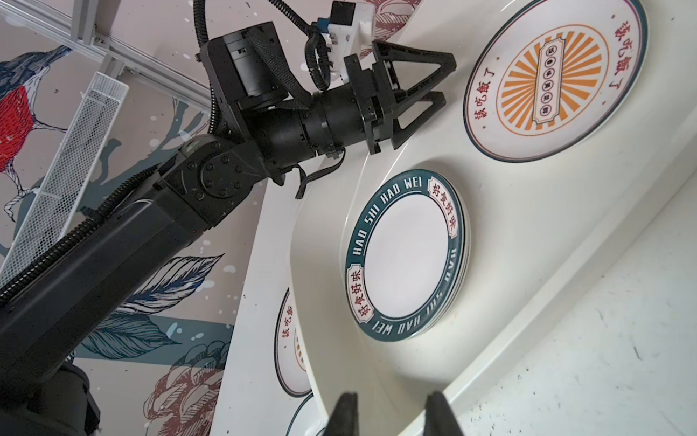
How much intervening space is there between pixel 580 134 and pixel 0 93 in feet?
3.014

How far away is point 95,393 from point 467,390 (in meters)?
0.734

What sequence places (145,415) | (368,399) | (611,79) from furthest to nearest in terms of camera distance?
1. (145,415)
2. (368,399)
3. (611,79)

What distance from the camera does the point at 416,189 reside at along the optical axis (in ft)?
1.357

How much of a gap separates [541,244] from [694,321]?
0.371 ft

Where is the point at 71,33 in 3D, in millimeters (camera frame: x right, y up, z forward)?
(-511, 326, 733)

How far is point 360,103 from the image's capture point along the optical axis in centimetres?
33.1

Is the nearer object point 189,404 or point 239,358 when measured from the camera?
point 239,358

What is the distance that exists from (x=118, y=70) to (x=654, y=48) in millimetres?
902

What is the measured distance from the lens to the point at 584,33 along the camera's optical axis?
0.318 meters

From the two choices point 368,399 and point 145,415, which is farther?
point 145,415

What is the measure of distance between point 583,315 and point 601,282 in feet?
0.090

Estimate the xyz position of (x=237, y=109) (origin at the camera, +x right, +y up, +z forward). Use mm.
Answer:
(-96, 91, 332)

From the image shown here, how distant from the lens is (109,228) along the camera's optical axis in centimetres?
31.5

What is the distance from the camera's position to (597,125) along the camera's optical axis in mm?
282

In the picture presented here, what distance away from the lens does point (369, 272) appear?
44.6 cm

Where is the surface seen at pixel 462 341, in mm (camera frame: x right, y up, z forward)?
(110, -110, 339)

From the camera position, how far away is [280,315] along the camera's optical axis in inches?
25.46

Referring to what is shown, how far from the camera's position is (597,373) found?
246 mm

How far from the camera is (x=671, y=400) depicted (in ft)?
0.689

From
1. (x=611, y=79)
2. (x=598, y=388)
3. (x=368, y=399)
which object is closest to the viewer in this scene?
(x=598, y=388)

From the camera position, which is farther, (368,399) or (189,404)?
(189,404)

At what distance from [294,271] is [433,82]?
0.276 m
